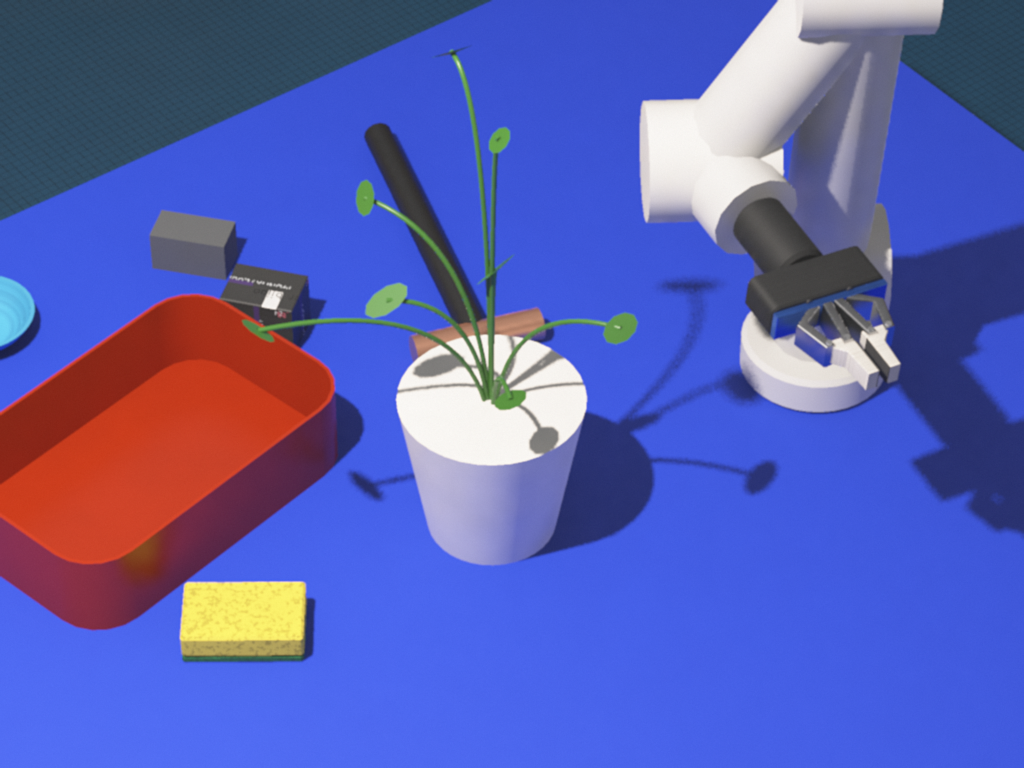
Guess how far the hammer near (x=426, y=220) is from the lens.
2.90 m

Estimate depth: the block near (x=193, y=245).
2.87 m

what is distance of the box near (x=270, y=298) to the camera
2.79 m

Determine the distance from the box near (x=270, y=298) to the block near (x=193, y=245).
0.11 m

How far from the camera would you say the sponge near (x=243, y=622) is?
2.56 m

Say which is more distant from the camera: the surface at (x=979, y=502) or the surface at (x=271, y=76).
The surface at (x=271, y=76)

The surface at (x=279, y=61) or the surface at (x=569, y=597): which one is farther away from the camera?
The surface at (x=279, y=61)

